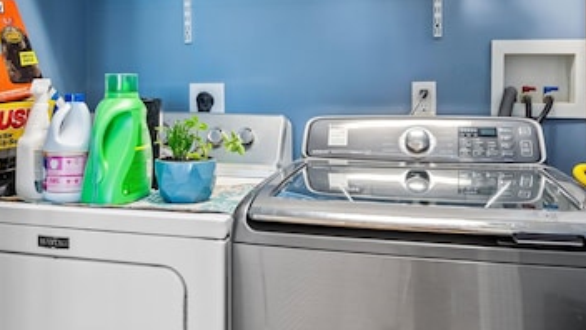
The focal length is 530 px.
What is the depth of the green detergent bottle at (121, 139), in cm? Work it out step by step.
Opposite edges: (130, 73), (114, 205)
Real span ~ 34.2 cm
Span in the image = sqrt((130 - 114)**2 + (205 - 73)**2) = 133 px
Depth = focal length * real span / span in the image = 530 * 34.2 / 133 = 136.3 cm
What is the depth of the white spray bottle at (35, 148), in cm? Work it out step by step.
Opposite edges: (41, 78), (25, 201)
Real span ~ 32.0 cm
Span in the image = sqrt((41 - 25)**2 + (201 - 78)**2) = 124 px
Depth = focal length * real span / span in the image = 530 * 32.0 / 124 = 136.8 cm
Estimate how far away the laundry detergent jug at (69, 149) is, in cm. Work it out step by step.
Opposite edges: (75, 94), (57, 203)
Real span ~ 27.9 cm
Span in the image = sqrt((75 - 57)**2 + (203 - 94)**2) = 110 px
Depth = focal length * real span / span in the image = 530 * 27.9 / 110 = 134.4 cm
